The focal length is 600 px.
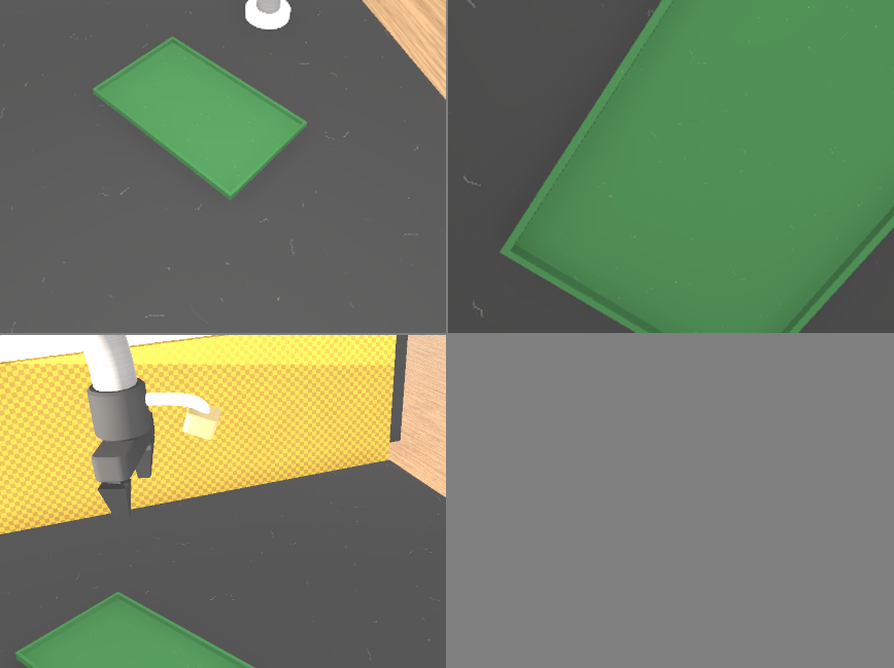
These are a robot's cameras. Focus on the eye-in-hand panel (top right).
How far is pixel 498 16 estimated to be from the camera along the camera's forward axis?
0.347 meters

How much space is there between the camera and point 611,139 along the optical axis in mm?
362

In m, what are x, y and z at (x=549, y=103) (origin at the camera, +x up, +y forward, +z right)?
(0.037, 0.362, -0.072)

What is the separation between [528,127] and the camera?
14.51 inches

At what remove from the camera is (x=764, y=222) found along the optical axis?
37.0 centimetres

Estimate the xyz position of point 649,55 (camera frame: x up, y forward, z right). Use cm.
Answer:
(6.3, 34.1, -1.2)

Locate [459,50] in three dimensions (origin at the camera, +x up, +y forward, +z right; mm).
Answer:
(67, 357, -121)

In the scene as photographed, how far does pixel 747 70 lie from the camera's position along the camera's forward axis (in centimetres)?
33.8

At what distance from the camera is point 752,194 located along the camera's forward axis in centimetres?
36.4

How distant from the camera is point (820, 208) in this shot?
0.362m

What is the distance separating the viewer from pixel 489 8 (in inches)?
13.62

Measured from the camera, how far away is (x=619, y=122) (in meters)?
0.358
